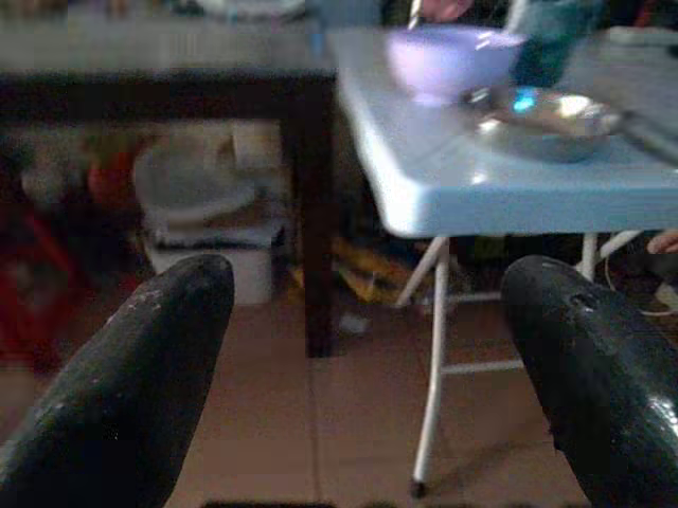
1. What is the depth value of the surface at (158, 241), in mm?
1025 mm.
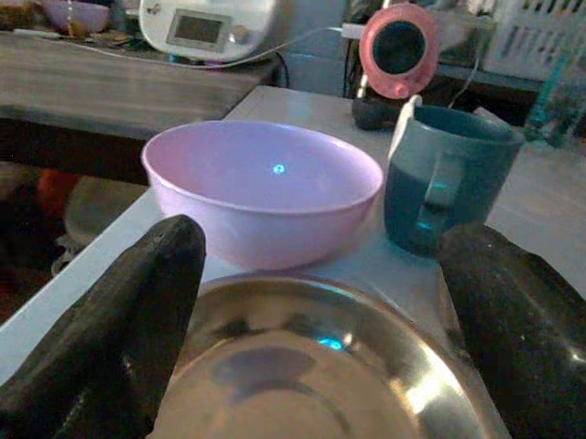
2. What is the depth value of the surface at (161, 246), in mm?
76 mm.
